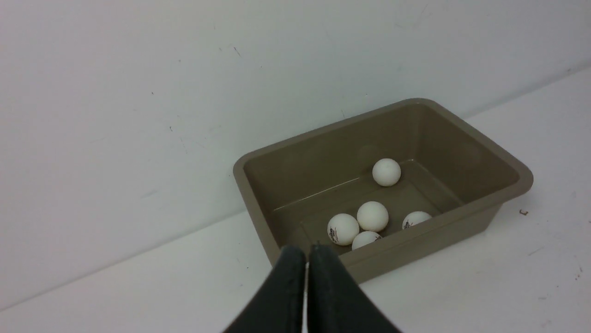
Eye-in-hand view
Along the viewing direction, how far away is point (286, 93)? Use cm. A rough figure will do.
53cm.

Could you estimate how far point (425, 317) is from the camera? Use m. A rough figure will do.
0.45m.

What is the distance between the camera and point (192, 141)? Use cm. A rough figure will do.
51cm.

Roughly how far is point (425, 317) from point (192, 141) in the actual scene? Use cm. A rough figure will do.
33cm.

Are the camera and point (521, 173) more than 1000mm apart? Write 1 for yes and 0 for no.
0

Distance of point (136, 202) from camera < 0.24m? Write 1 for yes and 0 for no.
0

